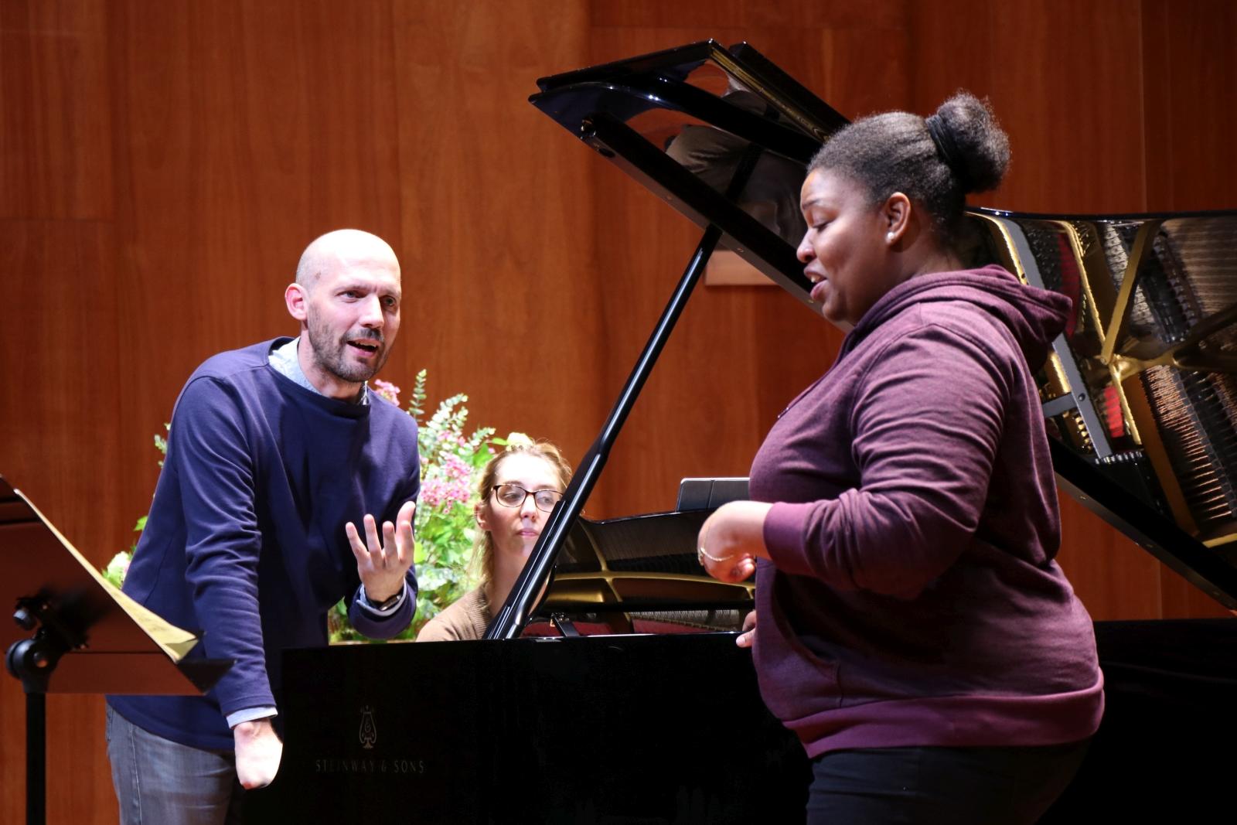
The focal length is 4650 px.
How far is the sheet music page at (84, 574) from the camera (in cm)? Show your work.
Endpoints: (0, 479), (196, 643)
Real size ≈ 38.7 cm
Apparent size = √((196 − 0)² + (643 − 479)²) = 256 px
Depth = focal length × real size ÷ apparent size = 4650 × 38.7 ÷ 256 = 702.9 cm
